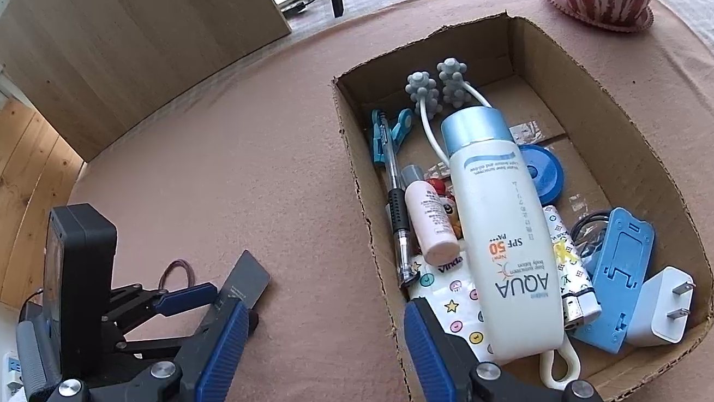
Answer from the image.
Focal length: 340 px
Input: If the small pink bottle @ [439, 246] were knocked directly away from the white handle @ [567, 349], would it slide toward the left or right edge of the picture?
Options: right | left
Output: left
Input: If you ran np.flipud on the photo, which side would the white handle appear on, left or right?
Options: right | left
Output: right
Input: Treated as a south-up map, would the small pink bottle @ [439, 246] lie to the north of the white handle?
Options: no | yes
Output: no
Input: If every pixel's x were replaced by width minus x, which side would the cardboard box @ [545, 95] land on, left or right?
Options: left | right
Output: left
